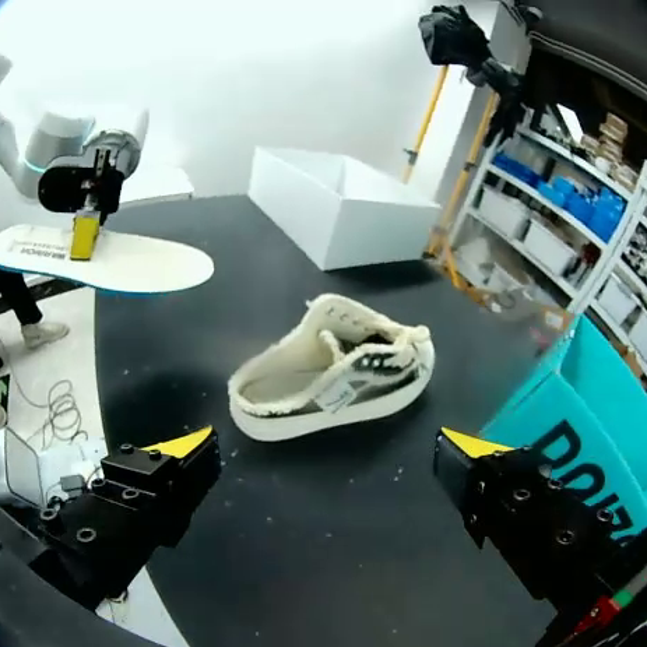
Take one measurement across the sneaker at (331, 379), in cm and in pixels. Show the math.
True span: about 13.1 cm
Endpoints: (313, 300), (342, 424)
Apparent span = sqrt((342 - 313)^2 + (424 - 300)^2) = 127 px
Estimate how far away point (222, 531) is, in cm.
19.9
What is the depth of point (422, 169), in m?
1.904
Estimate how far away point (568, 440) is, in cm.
21.9
